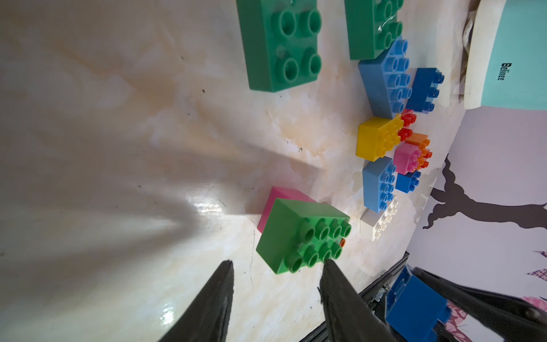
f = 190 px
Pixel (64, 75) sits 57 millimetres from the camera.
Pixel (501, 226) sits 535 millimetres from the camera.
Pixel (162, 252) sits 93 millimetres from the camera.
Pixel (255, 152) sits 111 millimetres from the camera.
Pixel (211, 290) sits 73 millimetres from the camera.
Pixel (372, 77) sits 155 millimetres from the camera.
